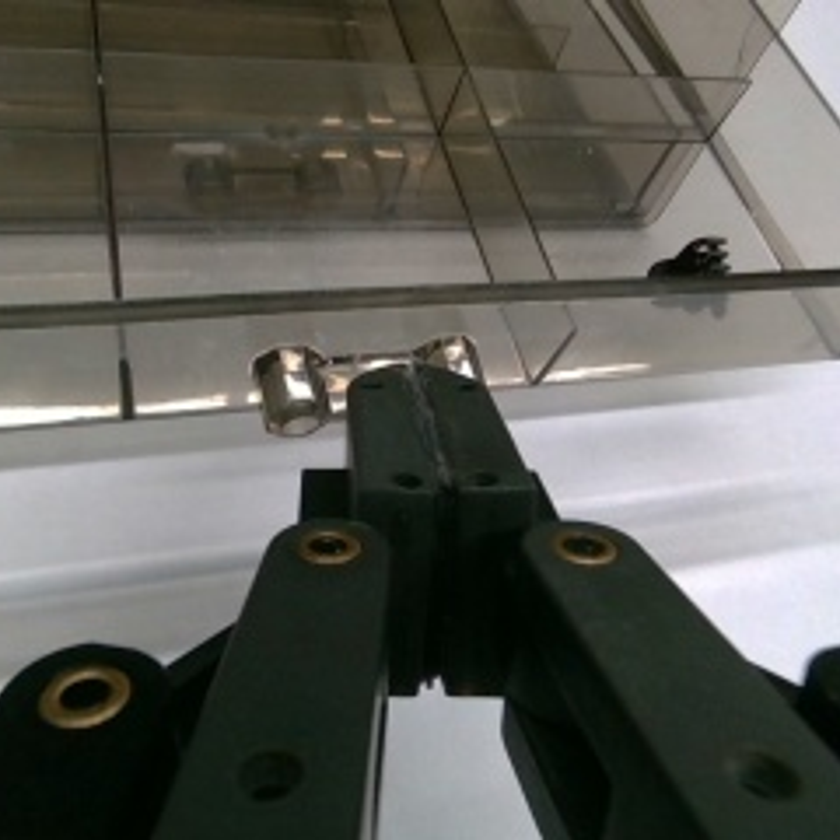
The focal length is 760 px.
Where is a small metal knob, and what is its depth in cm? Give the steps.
Position in the image: (292, 386)
Edge pixels: (292, 348), (292, 435)
Apparent size = 435 - 348 = 87 px
Real size ≈ 1.1 cm
Depth = focal length * real size / apparent size = 760 * 1.1 / 87 = 9.6 cm
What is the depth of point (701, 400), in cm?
18.1
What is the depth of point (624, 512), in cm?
16.0
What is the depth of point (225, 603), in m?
0.137
